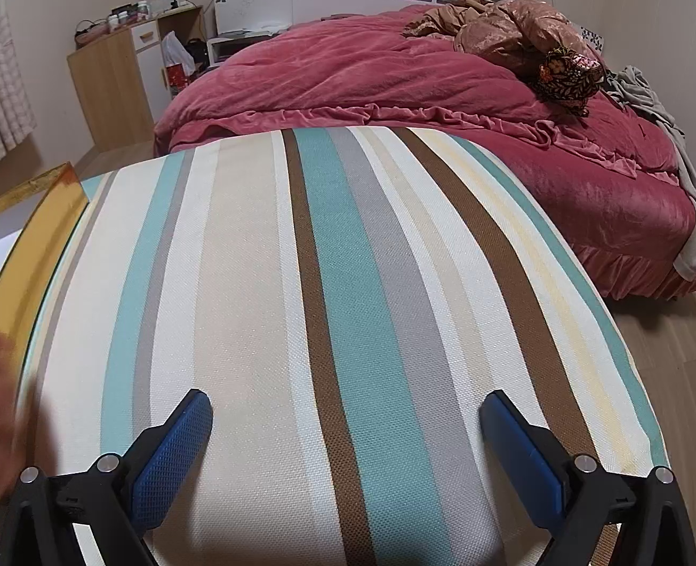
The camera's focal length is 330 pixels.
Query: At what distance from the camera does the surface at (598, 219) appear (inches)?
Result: Close to 20.4 inches.
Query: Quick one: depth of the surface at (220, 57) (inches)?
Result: It's about 75.0 inches away.
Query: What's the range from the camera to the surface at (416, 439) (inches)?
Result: Roughly 4.1 inches.
